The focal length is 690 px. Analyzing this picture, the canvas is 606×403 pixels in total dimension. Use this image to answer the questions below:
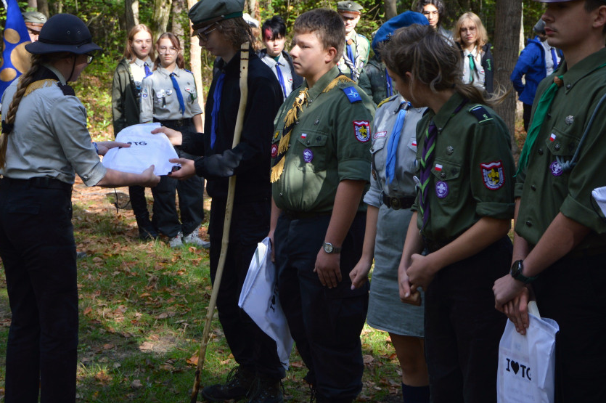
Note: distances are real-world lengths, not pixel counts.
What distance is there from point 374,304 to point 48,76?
212cm

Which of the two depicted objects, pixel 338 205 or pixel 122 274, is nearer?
pixel 338 205

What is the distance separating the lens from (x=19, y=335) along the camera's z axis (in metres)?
3.87

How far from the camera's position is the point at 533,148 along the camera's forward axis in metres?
2.57

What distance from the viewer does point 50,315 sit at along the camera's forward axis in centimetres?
376

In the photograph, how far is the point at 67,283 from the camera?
3774 millimetres

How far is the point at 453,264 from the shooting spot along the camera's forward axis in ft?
8.93

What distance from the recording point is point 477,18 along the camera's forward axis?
7.48m

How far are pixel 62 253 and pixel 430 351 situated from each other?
2048mm

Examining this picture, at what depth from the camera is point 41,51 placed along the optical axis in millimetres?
3630

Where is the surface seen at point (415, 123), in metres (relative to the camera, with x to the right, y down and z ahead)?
(0.53, -0.37, 3.24)

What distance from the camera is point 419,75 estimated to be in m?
2.78

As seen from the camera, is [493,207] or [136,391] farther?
[136,391]

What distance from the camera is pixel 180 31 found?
13.3m

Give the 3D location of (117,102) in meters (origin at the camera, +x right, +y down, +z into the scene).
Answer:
(-2.25, -1.20, 8.34)

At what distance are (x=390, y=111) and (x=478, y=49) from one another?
459 cm

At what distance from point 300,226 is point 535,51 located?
5.48 m

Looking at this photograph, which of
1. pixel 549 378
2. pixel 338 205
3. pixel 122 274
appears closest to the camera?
pixel 549 378

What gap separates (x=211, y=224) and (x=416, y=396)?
175 centimetres

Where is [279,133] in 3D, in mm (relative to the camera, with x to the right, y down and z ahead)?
(-126, -370, 3737)

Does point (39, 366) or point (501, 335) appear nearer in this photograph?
point (501, 335)

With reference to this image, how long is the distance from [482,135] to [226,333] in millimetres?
2461

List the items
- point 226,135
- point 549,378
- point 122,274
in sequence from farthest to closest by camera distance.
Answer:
point 122,274 → point 226,135 → point 549,378
